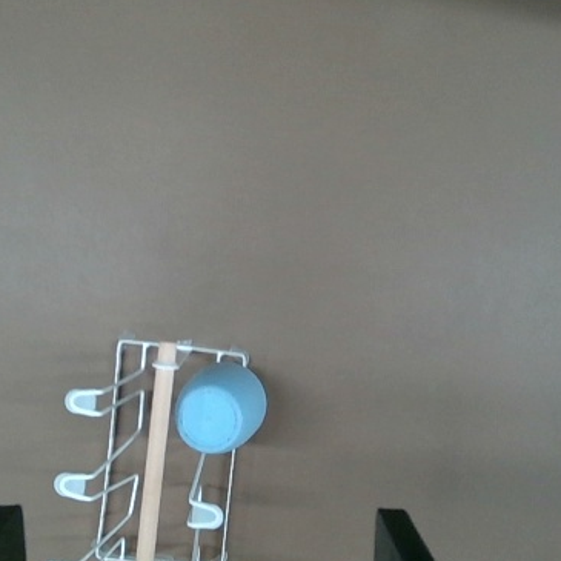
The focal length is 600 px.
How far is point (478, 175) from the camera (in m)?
0.623
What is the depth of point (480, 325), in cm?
62.5
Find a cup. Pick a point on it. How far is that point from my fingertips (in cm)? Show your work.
Where the fingertips would meet: at (199, 543), depth ≈ 16.4 cm
Cup: at (220, 409), depth ≈ 46.1 cm
Ahead = object depth - fingertip depth = 46.1 - 16.4 = 29.7 cm
Right of the fingertips ≈ -0.2 cm
Down from the fingertips ≈ 0.8 cm
Straight-line distance = sqrt(ahead^2 + right^2 + down^2) = sqrt(29.7^2 + (-0.2)^2 + 0.8^2) = 29.7 cm
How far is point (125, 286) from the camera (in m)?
0.622
